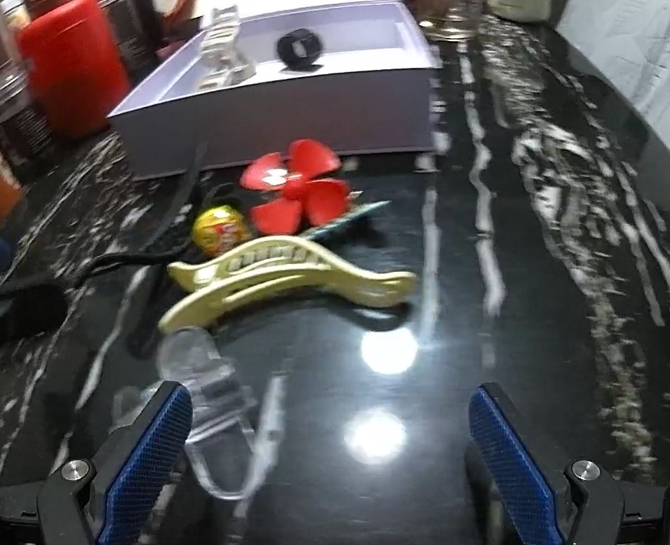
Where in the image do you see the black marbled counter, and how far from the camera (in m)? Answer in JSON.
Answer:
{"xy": [534, 285], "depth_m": 0.171}

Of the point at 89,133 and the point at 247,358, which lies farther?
the point at 89,133

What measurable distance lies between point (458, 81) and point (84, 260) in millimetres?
339

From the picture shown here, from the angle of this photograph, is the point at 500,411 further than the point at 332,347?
No

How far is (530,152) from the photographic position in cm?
24.1

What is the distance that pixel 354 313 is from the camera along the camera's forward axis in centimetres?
17.4

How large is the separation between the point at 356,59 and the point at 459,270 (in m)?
0.292

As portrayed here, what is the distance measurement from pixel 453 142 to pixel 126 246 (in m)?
0.225

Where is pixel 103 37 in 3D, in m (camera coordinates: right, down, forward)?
(-0.245, -0.251, 0.321)

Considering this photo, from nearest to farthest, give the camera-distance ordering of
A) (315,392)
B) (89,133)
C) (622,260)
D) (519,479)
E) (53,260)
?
(519,479)
(315,392)
(622,260)
(53,260)
(89,133)

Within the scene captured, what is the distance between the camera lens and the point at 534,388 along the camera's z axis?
13.8 centimetres

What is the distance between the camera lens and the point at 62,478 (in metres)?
0.064

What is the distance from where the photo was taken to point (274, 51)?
0.398 metres

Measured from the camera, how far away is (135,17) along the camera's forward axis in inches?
15.12

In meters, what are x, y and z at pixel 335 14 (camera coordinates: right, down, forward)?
(0.001, -0.274, 0.365)

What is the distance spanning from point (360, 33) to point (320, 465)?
412mm

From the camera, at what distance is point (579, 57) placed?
14.70 inches

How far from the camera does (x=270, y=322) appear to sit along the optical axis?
0.578ft
